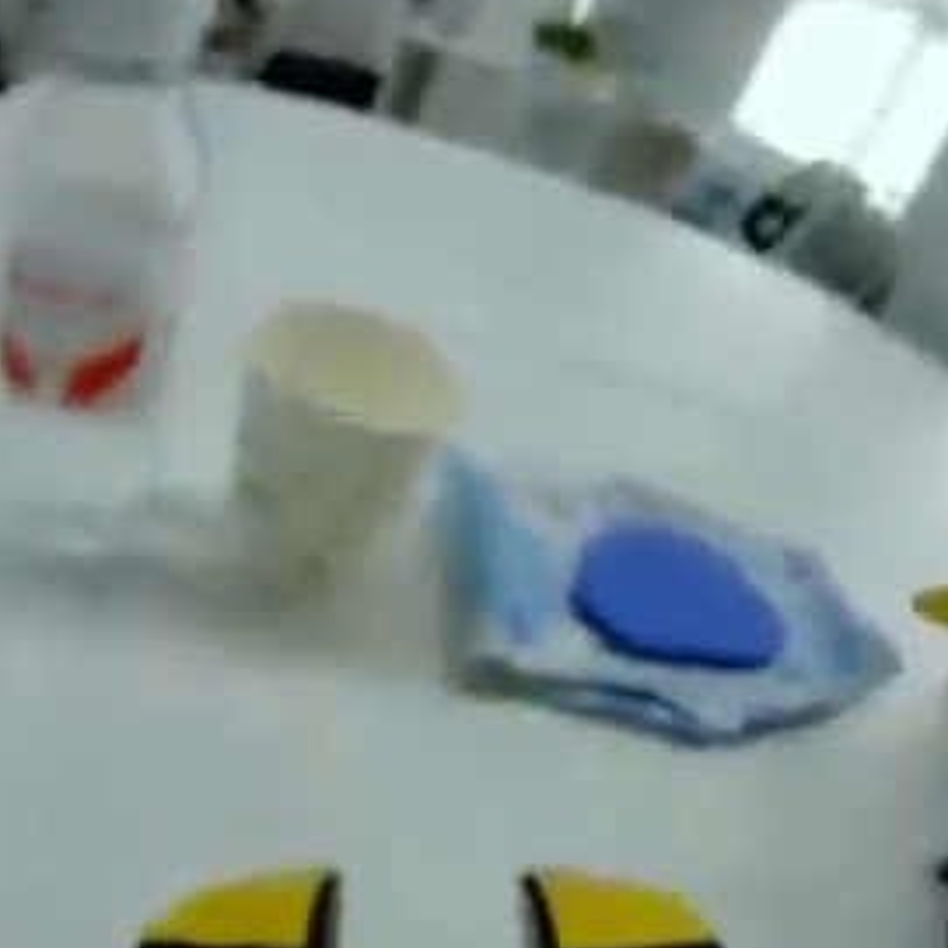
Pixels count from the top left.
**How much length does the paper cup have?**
approximately 7.9 cm

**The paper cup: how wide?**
approximately 5.7 cm

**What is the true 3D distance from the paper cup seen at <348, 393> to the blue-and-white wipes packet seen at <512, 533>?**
approximately 10.3 cm

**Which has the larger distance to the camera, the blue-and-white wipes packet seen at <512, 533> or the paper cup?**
the blue-and-white wipes packet

